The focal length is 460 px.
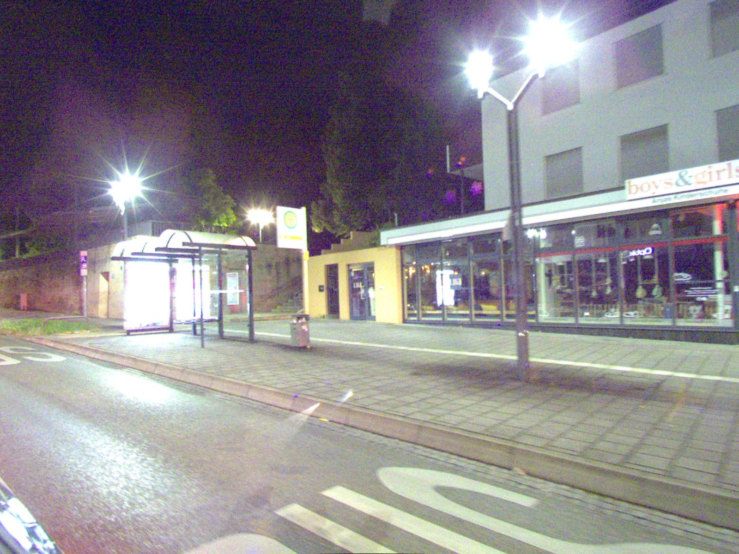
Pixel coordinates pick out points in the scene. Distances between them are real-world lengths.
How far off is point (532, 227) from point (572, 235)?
1152 millimetres

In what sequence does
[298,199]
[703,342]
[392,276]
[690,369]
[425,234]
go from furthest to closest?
[298,199] > [392,276] > [425,234] > [703,342] > [690,369]

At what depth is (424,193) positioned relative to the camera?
25.5 metres

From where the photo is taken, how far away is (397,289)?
1638 centimetres

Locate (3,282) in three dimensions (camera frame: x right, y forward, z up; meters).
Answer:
(-25.76, 32.66, -0.40)

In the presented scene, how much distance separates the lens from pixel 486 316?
14.3 m

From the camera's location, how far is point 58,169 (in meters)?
55.5

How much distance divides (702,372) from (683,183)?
4454 millimetres

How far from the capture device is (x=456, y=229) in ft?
46.0

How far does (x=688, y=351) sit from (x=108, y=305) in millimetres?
22261

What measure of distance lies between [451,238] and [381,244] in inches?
112

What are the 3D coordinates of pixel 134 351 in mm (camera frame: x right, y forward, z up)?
(-5265, 10385, -1611)

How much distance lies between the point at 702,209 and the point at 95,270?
79.8 ft

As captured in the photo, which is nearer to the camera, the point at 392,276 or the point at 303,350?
the point at 303,350

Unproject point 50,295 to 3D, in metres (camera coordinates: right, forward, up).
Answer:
(-18.41, 26.73, -1.03)

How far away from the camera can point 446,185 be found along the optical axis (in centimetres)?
2424

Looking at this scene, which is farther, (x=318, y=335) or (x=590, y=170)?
(x=590, y=170)

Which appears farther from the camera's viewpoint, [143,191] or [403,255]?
[143,191]

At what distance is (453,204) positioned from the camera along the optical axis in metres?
25.0

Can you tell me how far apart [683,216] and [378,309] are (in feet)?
32.1

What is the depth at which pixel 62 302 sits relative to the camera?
83.8 feet

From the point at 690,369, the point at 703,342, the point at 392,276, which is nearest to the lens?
the point at 690,369

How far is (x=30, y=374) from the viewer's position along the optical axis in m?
8.16
